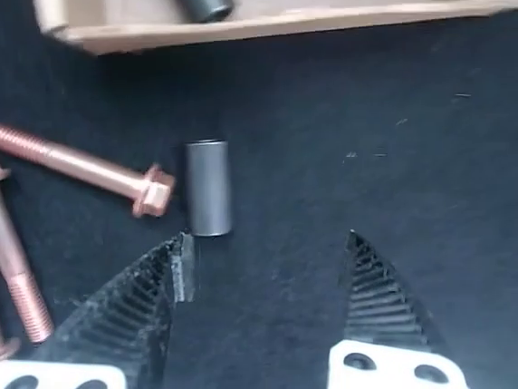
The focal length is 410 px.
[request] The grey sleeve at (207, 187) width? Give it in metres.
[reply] 0.017 m, roughly.
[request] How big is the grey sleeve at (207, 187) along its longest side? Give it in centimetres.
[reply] close to 3.7 cm
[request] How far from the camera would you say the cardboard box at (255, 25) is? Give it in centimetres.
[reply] The depth is 11.1 cm.
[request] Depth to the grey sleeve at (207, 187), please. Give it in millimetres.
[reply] Looks like 152 mm.
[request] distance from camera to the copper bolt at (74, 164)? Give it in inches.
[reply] Maybe 6.0 in.
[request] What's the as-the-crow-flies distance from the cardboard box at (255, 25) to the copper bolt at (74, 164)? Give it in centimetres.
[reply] I'd say 8.6 cm.
